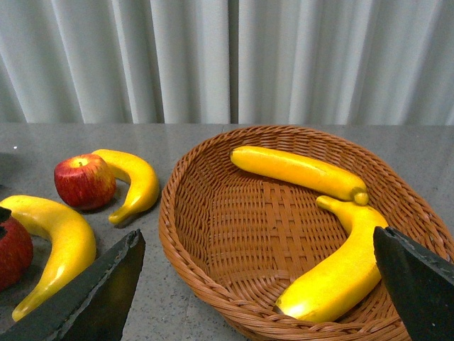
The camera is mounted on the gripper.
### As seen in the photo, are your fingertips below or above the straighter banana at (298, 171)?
Below.

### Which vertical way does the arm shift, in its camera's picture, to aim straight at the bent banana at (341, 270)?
Down.

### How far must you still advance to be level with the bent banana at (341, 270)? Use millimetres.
77 millimeters.

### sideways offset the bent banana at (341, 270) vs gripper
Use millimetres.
81 millimeters right.

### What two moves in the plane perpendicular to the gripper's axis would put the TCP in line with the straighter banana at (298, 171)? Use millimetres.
84 millimeters right, 114 millimeters down.

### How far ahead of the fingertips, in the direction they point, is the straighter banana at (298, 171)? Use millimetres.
248 millimeters.

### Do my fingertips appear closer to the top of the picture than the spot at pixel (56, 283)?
Yes.

